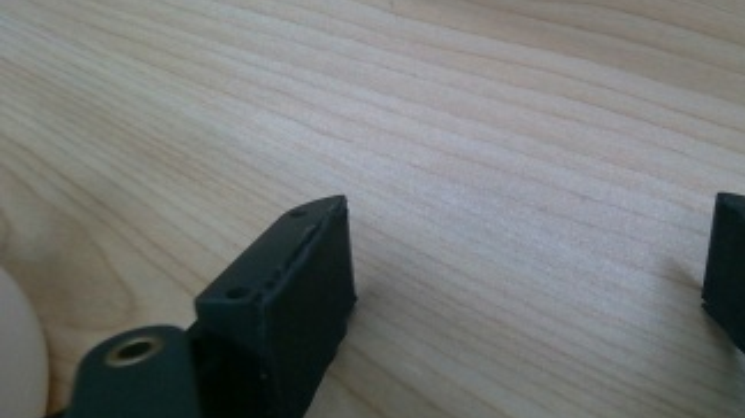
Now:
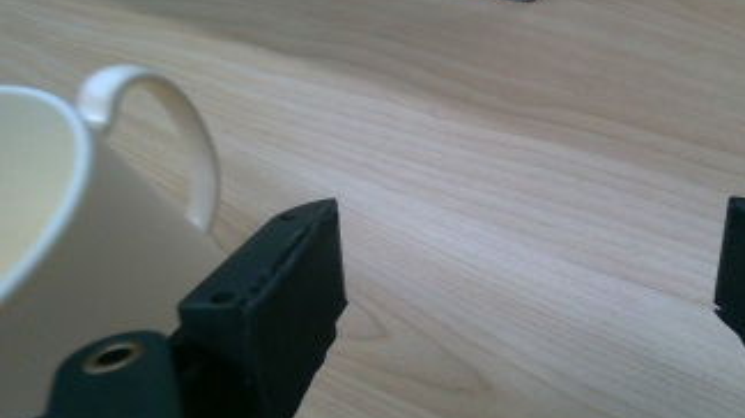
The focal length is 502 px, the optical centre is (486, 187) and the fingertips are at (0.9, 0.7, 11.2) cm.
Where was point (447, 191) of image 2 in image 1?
[413, 137]
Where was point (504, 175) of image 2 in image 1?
[510, 112]
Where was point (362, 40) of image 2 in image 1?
out of view
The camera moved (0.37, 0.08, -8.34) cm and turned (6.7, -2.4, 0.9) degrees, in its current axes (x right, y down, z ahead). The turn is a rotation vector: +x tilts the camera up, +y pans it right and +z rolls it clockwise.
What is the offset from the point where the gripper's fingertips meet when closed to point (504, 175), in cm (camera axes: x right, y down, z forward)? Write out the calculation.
In image 1: (510, 112)
Lens distortion: small
With the camera's turn undone = (510, 112) rotated by (-6.7, 2.4, -0.9) degrees = (530, 171)
Parallax in x = 530 − 504 = 26 px
Pixels from centre = 530 − 486 = 44 px
Depth = (focal length × move right − pixels from centre × move ahead) / parallax = (502 × 0.37 − 44 × (-8.34)) / 26 = (185.74 − (-366.96)) / 26 = 552.7 / 26 = 21.3 cm
Right of the camera = (x − centre x) × depth / focal length = (504 − 486) × 21.3 / 502 = 0.8 cm
Down from the camera = (y − centre y) × depth / focal length = (175 − 187) × 21.3 / 502 = -0.5 cm
From the fingertips = (right, down, depth) − fingertips = (0.8, -0.5, 21.3) − (0.9, 0.7, 11.2) = (-0.1, -1.2, 10.1) cm
Between the fingers? no
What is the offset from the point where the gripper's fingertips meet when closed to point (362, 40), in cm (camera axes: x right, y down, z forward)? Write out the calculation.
In image 1: out of view, so can't triangulate
Estimated depth ≈ 27.3 cm
Right of the camera = (x − centre x) × depth / focal length = (362 − 486) × 27.3 / 502 = -6.7 cm
Down from the camera = (y − centre y) × depth / focal length = (40 − 187) × 27.3 / 502 = -8.0 cm
From the fingertips = (right, down, depth) − fingertips = (-6.7, -8.0, 27.3) − (0.9, 0.7, 11.2) = (-7.6, -8.7, 16.1) cm
Between the fingers? no
